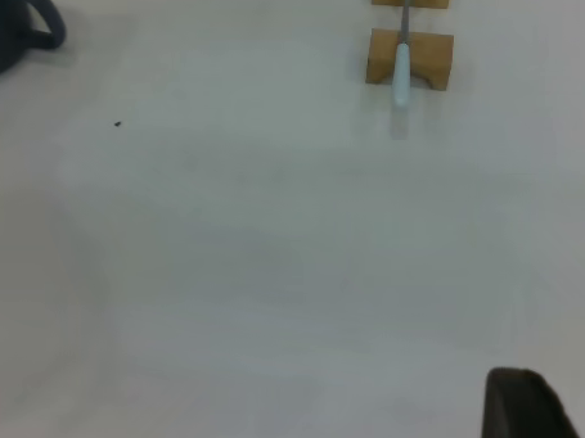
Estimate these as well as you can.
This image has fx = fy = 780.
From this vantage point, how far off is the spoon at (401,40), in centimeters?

Approx. 56.9 centimeters

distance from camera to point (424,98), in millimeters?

Approx. 577 millimeters

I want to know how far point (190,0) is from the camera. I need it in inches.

Approx. 24.7 inches

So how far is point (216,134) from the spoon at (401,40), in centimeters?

Approx. 15.1 centimeters

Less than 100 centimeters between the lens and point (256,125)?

Yes

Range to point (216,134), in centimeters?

Approx. 56.3 centimeters

